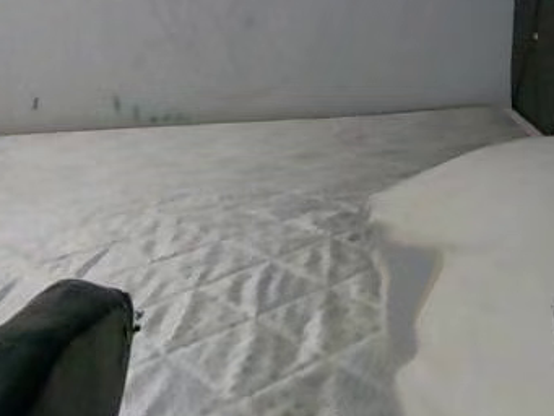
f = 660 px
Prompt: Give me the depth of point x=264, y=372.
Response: 53 centimetres

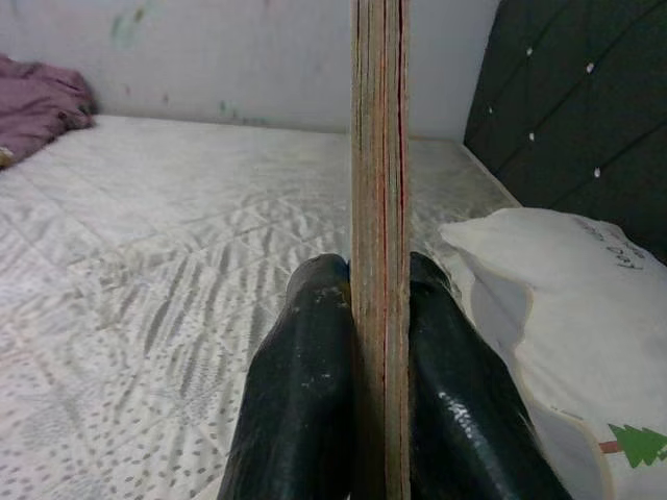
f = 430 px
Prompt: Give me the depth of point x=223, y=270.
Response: 74 centimetres

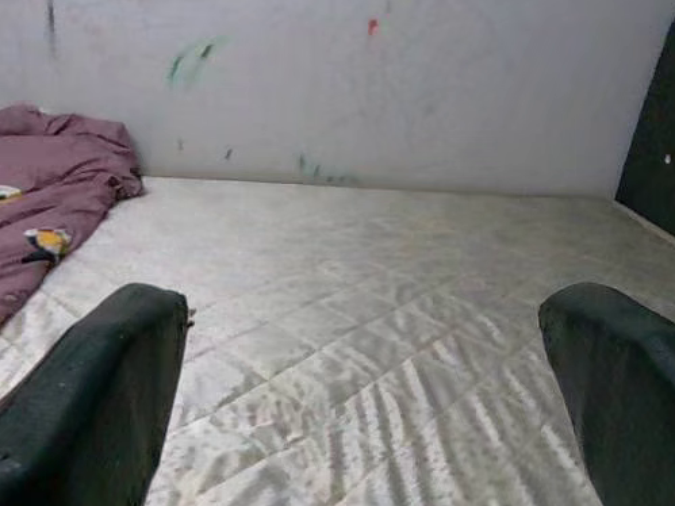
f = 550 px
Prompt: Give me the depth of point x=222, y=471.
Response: 55 centimetres

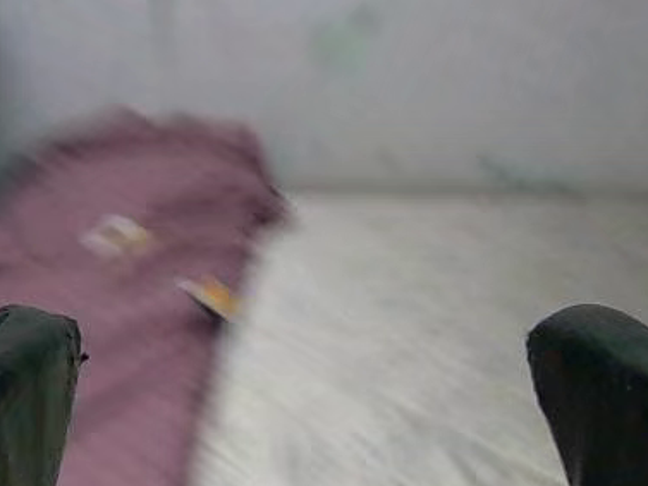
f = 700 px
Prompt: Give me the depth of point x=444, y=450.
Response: 65 centimetres

